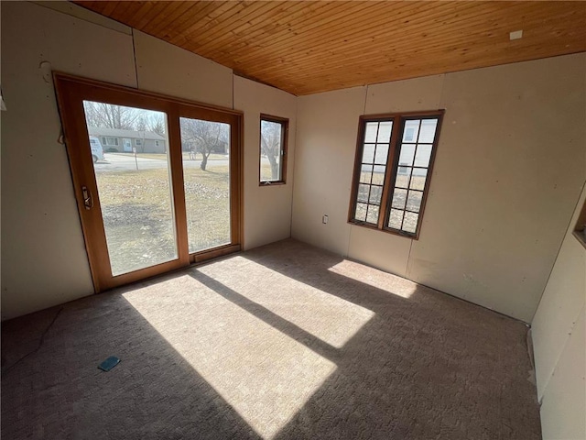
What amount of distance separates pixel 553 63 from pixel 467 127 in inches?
29.2

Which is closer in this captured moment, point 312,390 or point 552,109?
point 312,390

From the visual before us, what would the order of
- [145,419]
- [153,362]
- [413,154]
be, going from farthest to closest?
[413,154] → [153,362] → [145,419]

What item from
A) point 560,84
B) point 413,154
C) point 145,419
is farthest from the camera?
point 413,154

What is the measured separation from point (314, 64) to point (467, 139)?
1903 millimetres

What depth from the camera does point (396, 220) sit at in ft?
10.9

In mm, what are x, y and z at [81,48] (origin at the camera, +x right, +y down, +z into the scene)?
(-1844, -1500, 2074)

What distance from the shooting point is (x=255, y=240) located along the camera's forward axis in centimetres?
407

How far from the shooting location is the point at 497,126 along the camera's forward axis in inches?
95.4

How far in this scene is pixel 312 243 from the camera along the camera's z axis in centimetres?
435

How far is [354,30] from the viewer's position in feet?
6.54

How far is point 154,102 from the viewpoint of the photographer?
2566 mm

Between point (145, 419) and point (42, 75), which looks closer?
point (145, 419)

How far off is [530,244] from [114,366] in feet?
12.6

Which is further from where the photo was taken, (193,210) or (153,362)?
(193,210)

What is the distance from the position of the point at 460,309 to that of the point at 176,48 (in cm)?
427

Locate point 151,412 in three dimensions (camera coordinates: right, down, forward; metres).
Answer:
(-0.86, 1.17, 1.44)

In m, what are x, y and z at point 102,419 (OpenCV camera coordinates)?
(-1.12, 1.17, 1.39)

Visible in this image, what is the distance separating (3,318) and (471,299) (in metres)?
4.68

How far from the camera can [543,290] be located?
238cm

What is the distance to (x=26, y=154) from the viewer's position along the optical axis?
6.45ft

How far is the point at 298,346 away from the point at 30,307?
2.47 meters

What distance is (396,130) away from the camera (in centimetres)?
308
